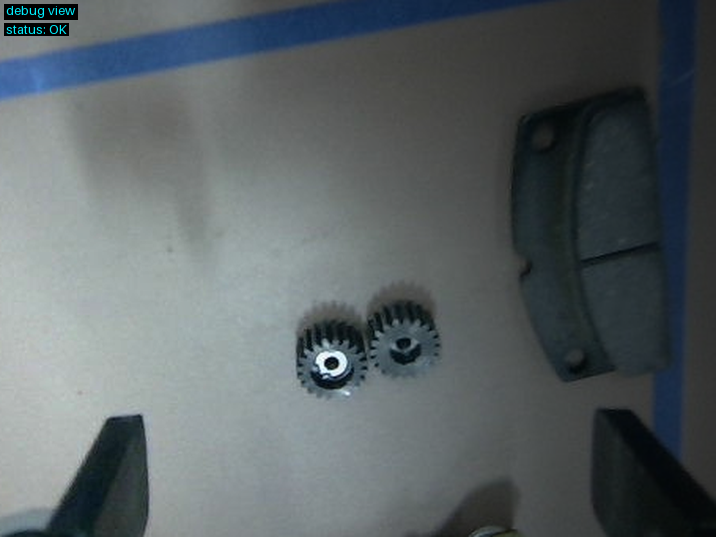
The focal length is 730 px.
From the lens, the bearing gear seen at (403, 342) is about 22 cm away.
